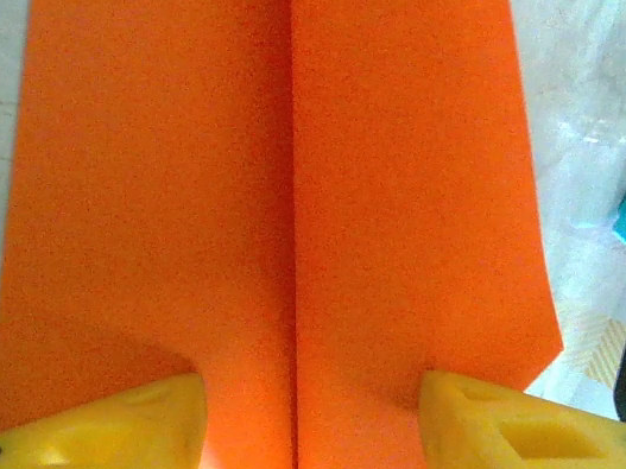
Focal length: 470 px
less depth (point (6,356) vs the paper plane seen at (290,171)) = point (6,356)
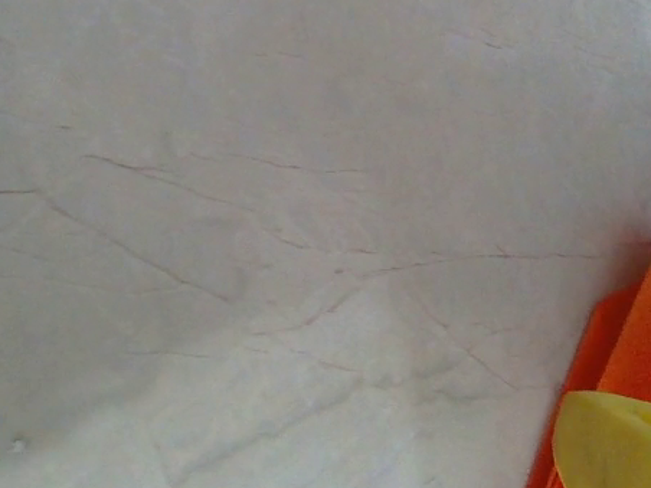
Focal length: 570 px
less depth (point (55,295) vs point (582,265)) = point (55,295)
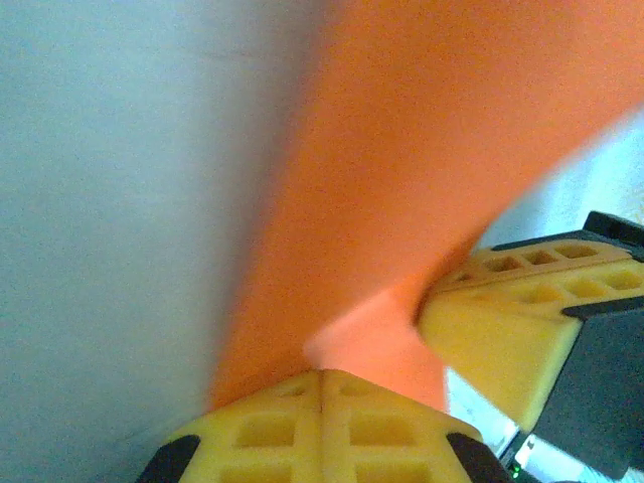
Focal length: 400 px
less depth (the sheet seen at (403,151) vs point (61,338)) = point (61,338)
